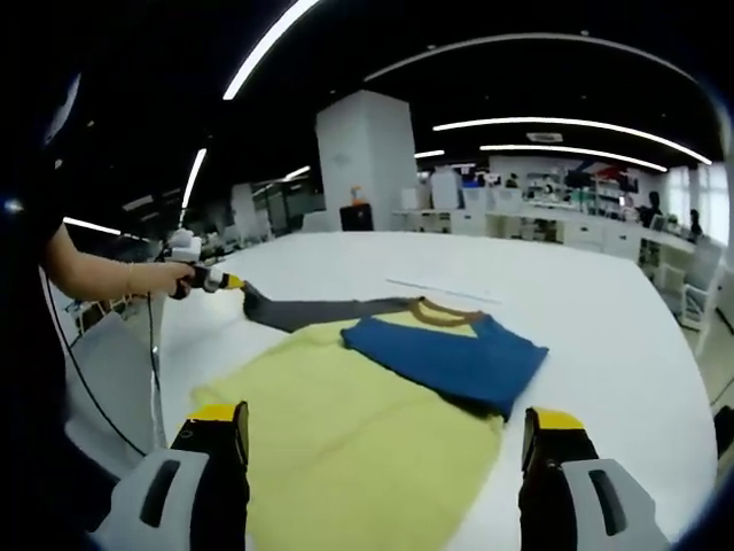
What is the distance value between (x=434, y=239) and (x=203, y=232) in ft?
17.821

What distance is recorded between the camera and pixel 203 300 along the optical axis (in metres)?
0.691

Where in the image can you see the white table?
(619, 333)

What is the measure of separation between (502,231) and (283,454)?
3.011 metres

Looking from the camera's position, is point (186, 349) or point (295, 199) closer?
point (186, 349)

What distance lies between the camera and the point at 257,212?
17.073 ft

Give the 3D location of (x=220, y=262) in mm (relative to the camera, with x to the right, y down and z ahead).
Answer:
(-1056, -224, 1352)

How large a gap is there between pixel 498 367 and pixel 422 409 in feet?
0.353

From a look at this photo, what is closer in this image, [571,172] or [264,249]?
[264,249]

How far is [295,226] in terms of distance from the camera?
219.87 inches

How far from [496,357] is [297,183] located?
618.9cm

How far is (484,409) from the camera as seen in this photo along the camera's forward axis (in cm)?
21.9

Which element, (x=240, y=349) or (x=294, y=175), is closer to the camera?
(x=240, y=349)

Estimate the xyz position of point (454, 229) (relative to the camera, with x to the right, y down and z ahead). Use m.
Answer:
(0.760, -0.686, 2.346)

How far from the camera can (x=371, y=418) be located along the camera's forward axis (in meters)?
0.237

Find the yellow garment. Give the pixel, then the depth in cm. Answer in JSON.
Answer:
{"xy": [344, 435], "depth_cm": 21.8}

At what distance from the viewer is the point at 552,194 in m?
4.633

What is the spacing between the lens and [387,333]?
14.89 inches

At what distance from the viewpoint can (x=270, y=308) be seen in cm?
54.2
